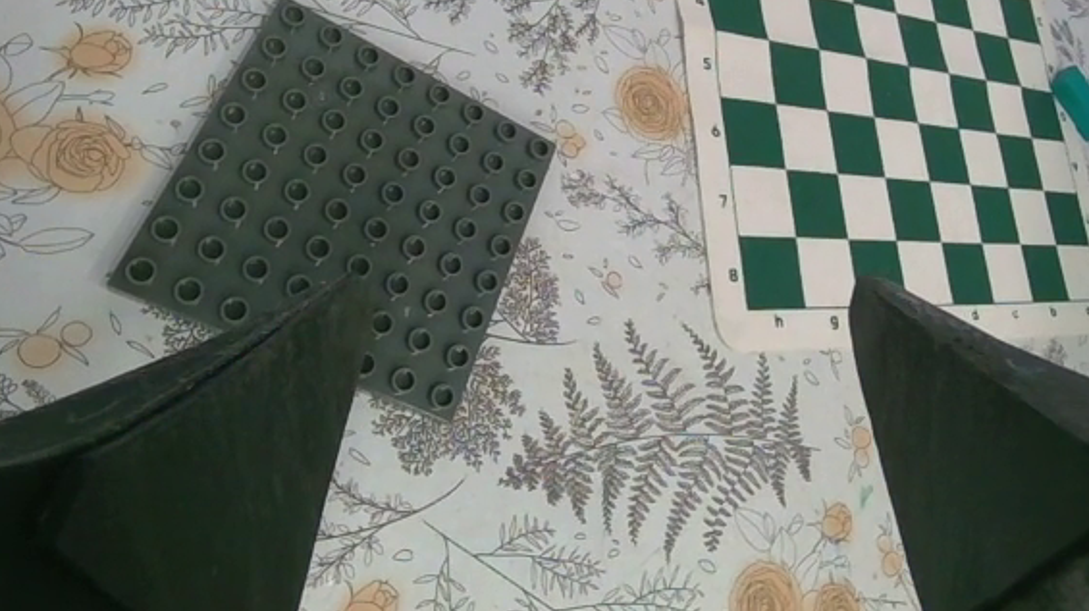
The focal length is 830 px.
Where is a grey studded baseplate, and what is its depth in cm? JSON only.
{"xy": [357, 174], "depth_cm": 31.9}
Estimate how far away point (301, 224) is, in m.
0.30
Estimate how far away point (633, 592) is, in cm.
33.5
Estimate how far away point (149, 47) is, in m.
0.30
